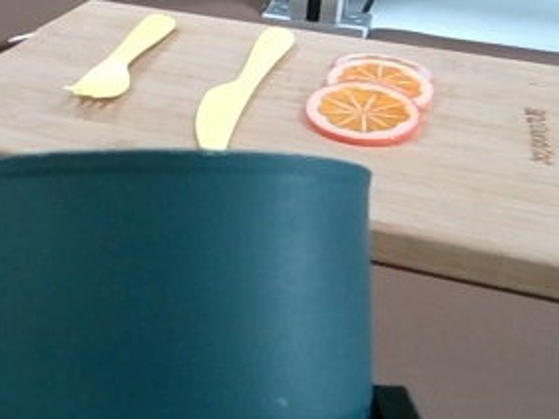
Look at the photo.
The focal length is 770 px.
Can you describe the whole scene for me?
A wooden board holds a pale yellow fork, a matching knife and some orange citrus slices with reddish rims that look artificial. A smooth dark teal object, perhaps a cup, fills much of the foreground. Behind the board there is a bit of metal hardware and a bright white area.
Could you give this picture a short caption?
Toy-like cutlery and citrus slices on a board
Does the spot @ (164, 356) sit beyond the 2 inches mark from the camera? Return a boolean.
true
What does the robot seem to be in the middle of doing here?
Possibly handling tableware near a board
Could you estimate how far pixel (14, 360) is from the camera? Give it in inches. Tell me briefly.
Looks like 4.5 inches.
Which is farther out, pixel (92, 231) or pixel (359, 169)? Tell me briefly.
Pixel (359, 169), it's more distant.
